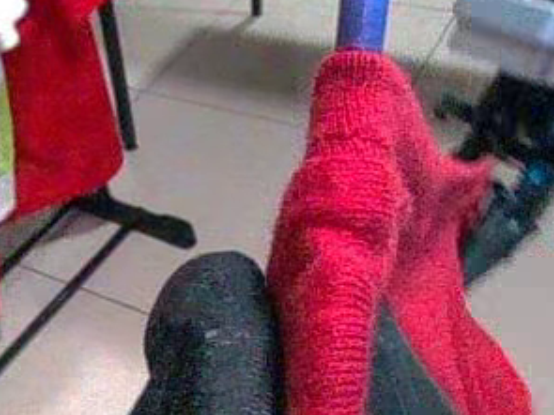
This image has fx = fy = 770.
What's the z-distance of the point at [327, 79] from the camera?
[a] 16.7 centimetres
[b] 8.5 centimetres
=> [b]
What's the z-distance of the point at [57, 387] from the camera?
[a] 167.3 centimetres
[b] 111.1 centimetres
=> [b]
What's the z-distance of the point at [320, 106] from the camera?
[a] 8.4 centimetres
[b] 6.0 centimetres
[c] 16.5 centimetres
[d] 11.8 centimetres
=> [a]
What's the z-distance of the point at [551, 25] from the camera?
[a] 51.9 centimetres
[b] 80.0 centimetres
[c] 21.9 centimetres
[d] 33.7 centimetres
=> [d]
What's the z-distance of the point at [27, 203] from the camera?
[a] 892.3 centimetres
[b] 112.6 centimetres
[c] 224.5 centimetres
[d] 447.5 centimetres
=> [b]
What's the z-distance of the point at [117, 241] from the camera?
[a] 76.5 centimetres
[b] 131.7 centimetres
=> [b]
